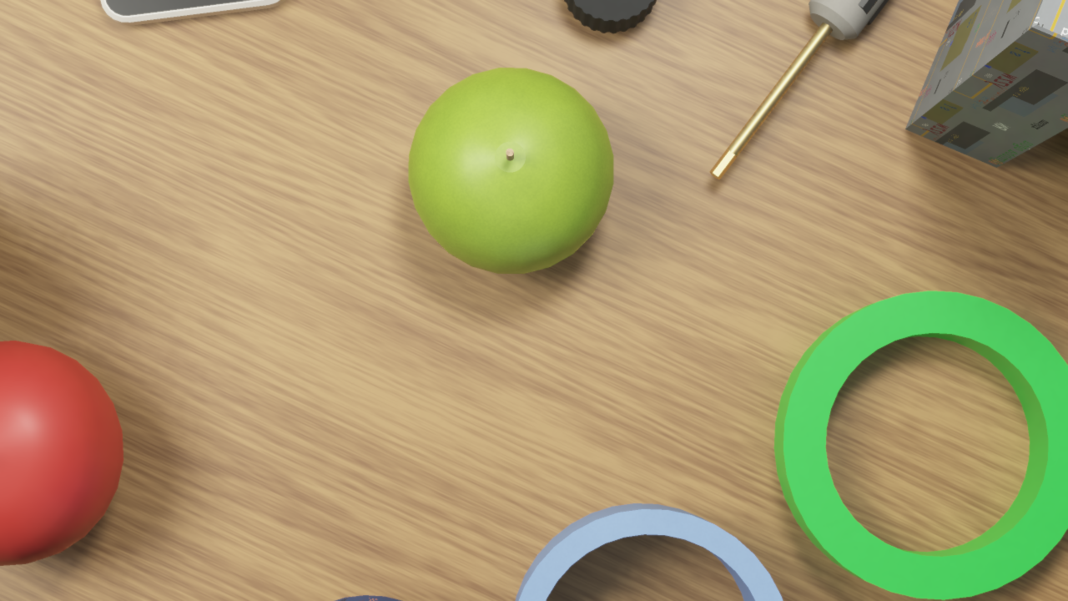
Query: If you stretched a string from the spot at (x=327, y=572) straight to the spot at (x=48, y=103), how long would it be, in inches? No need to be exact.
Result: 8 inches
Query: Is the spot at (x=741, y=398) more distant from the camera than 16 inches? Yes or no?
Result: yes
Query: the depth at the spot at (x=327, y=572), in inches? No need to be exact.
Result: 25 inches
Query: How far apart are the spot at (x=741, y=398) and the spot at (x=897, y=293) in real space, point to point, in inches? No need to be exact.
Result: 3 inches
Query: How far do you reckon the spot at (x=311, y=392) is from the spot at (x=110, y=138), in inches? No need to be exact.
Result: 5 inches
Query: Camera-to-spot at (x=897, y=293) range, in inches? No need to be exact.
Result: 26 inches
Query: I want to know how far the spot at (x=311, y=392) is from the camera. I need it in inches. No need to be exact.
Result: 26 inches
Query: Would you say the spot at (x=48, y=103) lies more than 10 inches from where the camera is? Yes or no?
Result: yes
